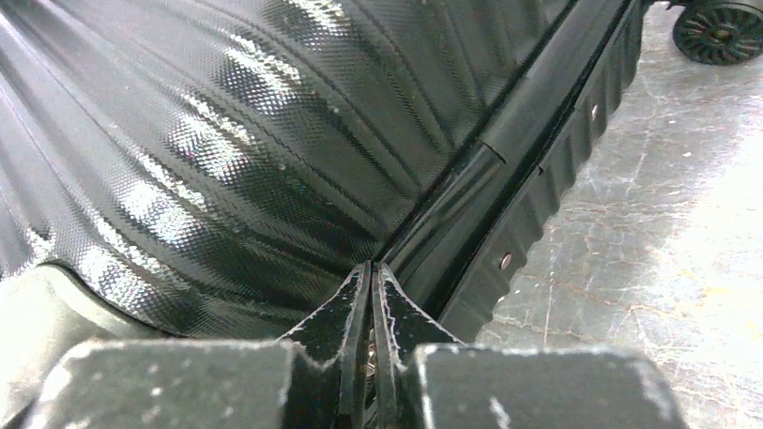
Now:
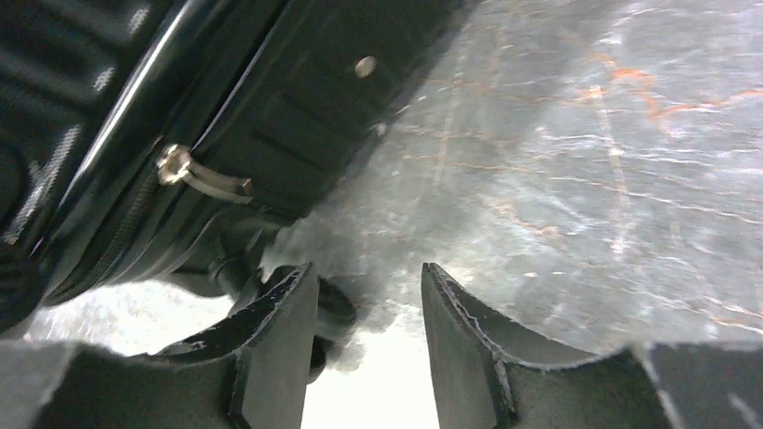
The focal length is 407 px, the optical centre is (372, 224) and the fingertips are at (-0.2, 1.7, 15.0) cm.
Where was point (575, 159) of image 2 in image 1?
[683, 370]
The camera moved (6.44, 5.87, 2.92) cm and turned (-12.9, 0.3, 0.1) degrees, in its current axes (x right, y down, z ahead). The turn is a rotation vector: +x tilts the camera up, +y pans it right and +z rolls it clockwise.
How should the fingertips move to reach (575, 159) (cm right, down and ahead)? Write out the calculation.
Same point in image 1: (683, 370)
Lens distortion: small
With the camera's turn undone = (683, 370) rotated by (12.9, -0.3, -0.1) degrees = (664, 272)
Shift in y = 272 − 159 = 113 px
Pixels from centre = 272 − 224 = 48 px
Depth = (focal length × move down − pixels from centre × move ahead) / shift = (407 × 5.87 − 48 × 2.92) / 113 = (2389.09 − 140.16) / 113 = 2248.93 / 113 = 19.9 cm
Right of the camera = (x − centre x) × depth / focal length = (575 − 372) × 19.9 / 407 = 9.9 cm
Down from the camera = (y − centre y) × depth / focal length = (159 − 224) × 19.9 / 407 = -3.2 cm
Offset = (right, down, depth) − fingertips = (9.9, -3.2, 19.9) − (-0.2, 1.7, 15.0) = (10.1, -4.9, 4.9) cm
Is that point where the fingertips would close? no
